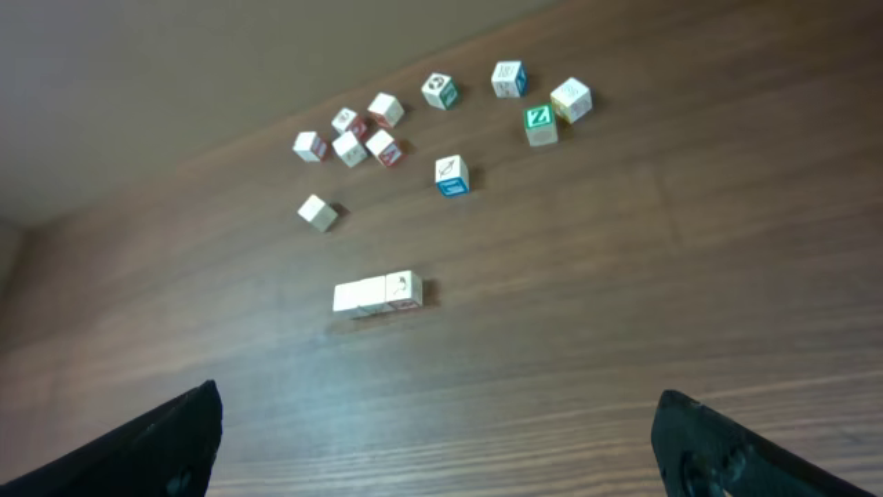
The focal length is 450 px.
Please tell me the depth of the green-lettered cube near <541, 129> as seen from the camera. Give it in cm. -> 48.1 centimetres
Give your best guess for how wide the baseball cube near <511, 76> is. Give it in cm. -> 4.2 centimetres
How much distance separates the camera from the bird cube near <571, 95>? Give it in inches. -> 18.8 inches
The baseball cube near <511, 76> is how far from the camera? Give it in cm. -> 52.5 centimetres
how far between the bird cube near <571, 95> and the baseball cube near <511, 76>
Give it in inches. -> 3.3 inches
